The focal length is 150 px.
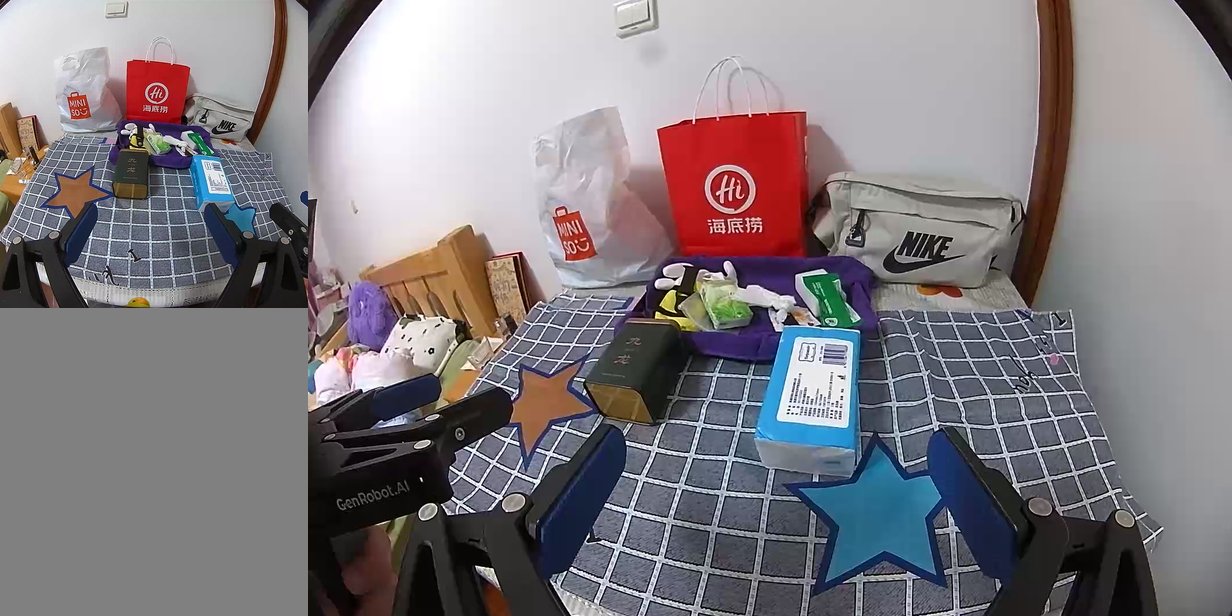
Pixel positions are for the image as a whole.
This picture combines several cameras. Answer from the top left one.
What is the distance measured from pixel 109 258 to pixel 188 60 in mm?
735

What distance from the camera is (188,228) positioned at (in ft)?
0.98

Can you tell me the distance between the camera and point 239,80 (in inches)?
23.18

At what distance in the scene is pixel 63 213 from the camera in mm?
283

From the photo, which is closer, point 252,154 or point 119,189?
point 119,189

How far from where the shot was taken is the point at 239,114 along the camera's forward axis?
0.58m

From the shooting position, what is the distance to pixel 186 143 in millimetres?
495

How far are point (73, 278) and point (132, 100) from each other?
0.58m

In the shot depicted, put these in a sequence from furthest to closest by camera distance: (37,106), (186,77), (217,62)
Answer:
(37,106) > (217,62) > (186,77)

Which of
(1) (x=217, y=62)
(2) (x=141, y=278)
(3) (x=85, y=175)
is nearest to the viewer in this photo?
(2) (x=141, y=278)

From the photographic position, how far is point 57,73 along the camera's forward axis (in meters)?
0.38

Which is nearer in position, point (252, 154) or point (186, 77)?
point (186, 77)

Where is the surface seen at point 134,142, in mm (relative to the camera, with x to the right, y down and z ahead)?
(-59, -37, 461)

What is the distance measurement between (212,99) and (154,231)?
528mm

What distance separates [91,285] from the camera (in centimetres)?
17.2

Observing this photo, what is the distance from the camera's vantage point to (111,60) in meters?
0.52

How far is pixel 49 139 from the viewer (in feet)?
2.41

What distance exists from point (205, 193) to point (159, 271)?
20.0 centimetres

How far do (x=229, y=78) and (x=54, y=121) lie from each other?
937mm

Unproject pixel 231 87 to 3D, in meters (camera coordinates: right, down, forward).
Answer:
(0.388, -0.341, 0.618)

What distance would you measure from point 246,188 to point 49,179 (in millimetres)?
605

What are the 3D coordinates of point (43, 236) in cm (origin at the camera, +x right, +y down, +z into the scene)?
(-24.9, 17.9, 22.1)

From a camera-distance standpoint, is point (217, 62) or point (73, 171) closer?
point (73, 171)
